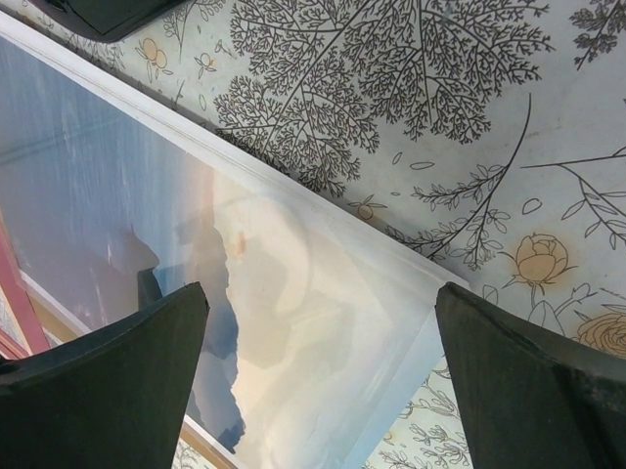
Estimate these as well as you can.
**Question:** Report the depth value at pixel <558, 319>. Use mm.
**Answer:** 147 mm

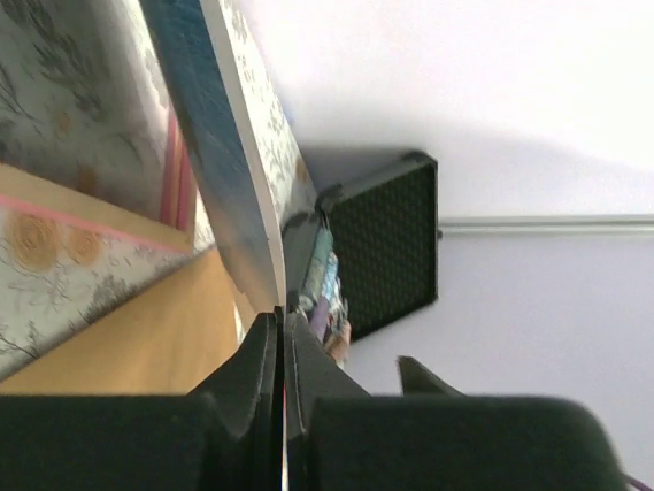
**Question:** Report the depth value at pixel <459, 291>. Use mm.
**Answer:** 992 mm

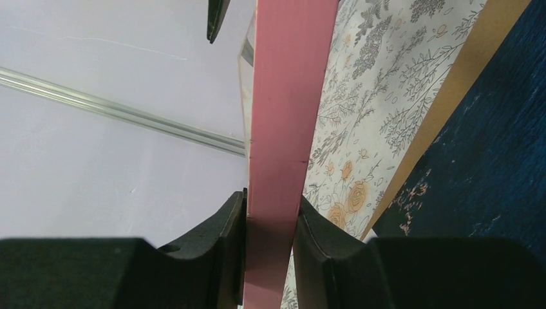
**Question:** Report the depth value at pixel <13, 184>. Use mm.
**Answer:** 562 mm

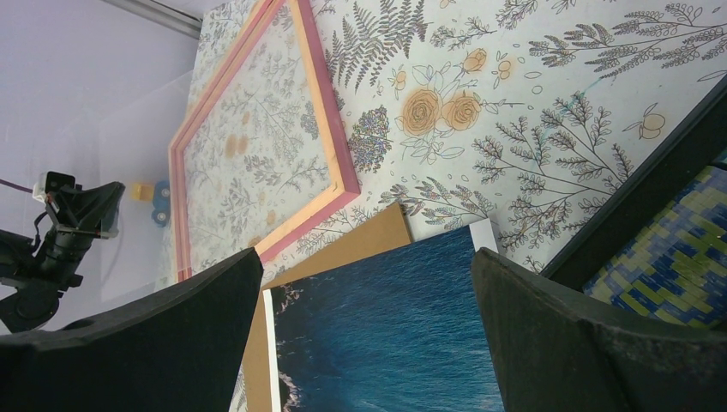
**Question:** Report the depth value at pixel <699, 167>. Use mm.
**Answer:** 138 mm

